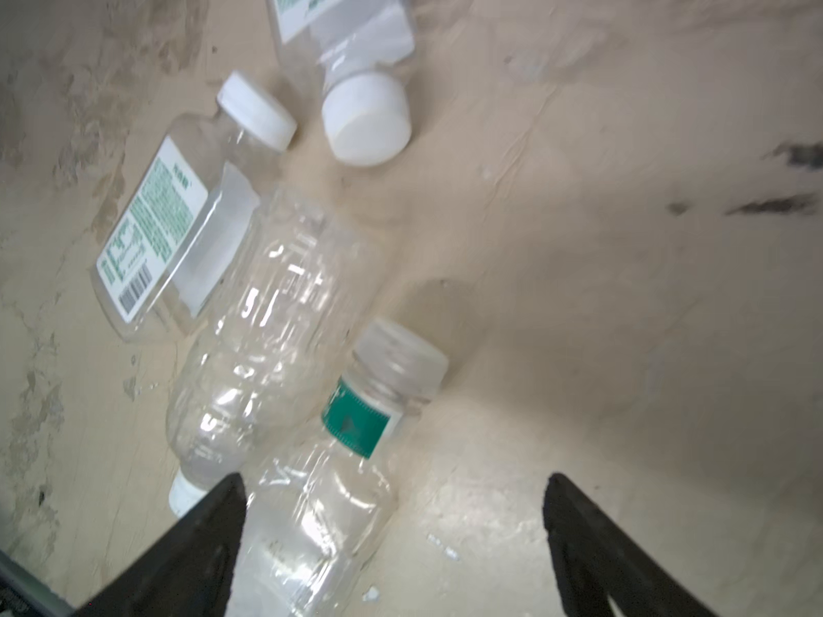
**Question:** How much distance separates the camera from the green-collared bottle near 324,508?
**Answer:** 13.7 centimeters.

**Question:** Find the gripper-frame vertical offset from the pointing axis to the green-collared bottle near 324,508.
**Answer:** Down 4.1 centimeters.

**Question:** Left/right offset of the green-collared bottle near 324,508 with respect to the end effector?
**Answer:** Left 2.7 centimeters.

